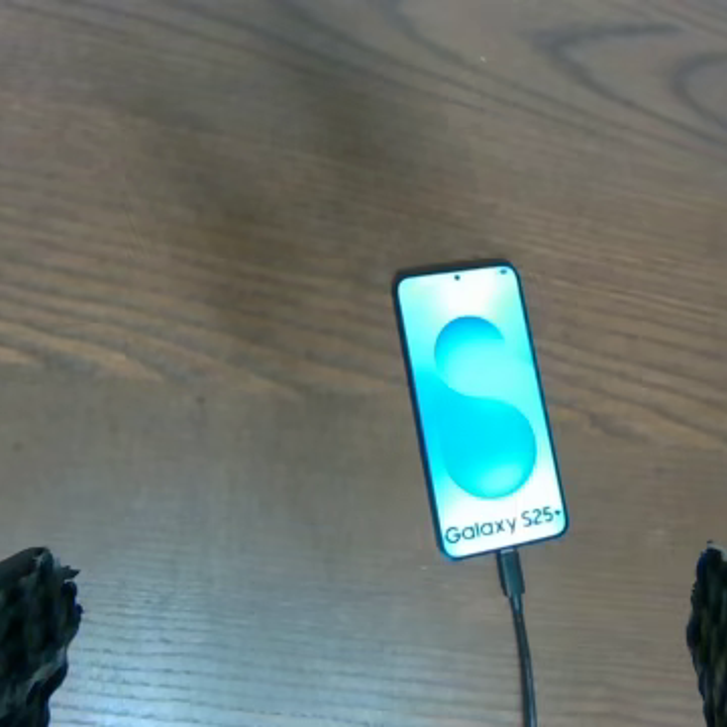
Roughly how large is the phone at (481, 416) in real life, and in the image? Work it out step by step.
True span ≈ 15.8 cm
Opposite edges: (454, 265), (505, 547)
Span in pixels = √((505 - 454)² + (547 - 265)²) = 287 px
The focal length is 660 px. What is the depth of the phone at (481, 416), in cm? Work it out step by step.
Depth = focal length × true span / span in pixels = 660 × 15.8 / 287 = 36.3 cm
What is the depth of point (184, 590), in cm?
32.5
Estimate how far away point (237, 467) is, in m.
0.34
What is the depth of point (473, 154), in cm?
39.7
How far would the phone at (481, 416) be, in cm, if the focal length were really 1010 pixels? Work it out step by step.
Depth = focal length × true span / span in pixels = 1010 × 15.8 / 287 = 55.6 cm
